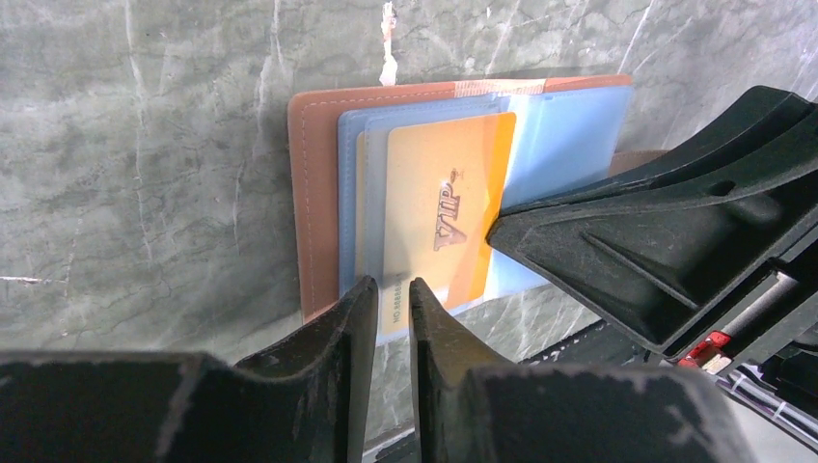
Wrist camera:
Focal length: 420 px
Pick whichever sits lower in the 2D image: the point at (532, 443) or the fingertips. the point at (532, 443)
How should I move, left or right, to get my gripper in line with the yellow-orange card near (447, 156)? right
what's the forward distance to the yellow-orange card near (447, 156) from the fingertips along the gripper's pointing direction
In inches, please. about 1.2 inches
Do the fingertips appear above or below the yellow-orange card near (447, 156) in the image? below
